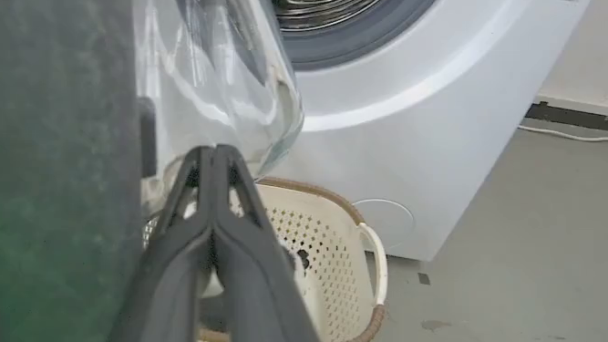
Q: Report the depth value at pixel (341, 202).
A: Around 61.6 centimeters.
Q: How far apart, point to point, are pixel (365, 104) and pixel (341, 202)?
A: About 13.7 centimeters.
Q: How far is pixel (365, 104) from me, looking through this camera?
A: Around 56.1 centimeters.
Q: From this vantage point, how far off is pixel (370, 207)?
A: Its depth is about 65.6 centimeters.
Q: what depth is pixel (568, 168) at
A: Estimated at 106.8 centimeters.
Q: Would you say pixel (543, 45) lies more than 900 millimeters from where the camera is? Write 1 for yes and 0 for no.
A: 0
